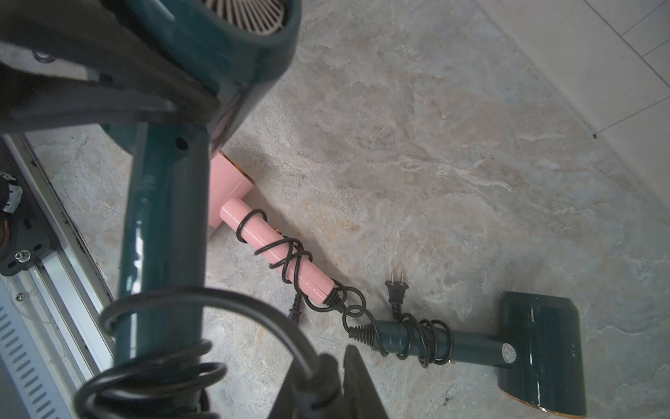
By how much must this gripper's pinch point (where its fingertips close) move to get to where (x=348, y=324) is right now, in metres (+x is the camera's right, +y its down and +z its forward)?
(0.032, 0.079, 0.224)

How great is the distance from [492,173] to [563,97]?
18.3cm

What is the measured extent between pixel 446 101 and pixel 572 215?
0.817ft

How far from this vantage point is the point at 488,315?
326 millimetres

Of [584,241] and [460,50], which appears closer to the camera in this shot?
[584,241]

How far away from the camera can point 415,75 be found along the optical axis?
386 mm

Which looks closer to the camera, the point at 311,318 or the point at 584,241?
the point at 311,318

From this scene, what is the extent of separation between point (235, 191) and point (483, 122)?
1.282 ft

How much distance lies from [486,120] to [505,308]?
0.268 metres

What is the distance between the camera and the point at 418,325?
0.278 m

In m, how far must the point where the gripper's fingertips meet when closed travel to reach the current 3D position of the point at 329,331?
0.238

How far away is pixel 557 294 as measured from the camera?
13.10 inches

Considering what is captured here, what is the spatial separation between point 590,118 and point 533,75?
0.108 metres

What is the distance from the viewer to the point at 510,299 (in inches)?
11.09

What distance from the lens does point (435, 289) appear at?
33.0 centimetres

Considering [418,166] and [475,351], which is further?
[418,166]

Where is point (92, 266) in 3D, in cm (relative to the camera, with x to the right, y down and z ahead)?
(-32.5, 5.7, 32.7)

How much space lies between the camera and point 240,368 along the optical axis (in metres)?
0.308

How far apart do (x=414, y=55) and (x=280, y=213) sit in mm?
333

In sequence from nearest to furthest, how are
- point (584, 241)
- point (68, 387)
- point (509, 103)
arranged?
point (68, 387) < point (584, 241) < point (509, 103)

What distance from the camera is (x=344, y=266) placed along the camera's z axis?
332 millimetres

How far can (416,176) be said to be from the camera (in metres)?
0.357

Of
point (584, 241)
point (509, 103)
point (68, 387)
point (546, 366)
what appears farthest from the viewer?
point (509, 103)

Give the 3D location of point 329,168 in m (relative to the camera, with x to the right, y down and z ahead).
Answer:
(0.007, -0.075, 0.356)

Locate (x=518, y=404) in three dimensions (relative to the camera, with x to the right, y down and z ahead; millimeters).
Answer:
(256, 223, 308)

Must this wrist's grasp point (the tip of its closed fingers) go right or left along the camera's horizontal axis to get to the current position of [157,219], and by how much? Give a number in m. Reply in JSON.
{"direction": "left", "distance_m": 0.072}

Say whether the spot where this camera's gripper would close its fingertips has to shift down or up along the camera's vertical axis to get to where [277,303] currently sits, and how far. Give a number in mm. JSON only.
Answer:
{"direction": "down", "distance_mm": 53}
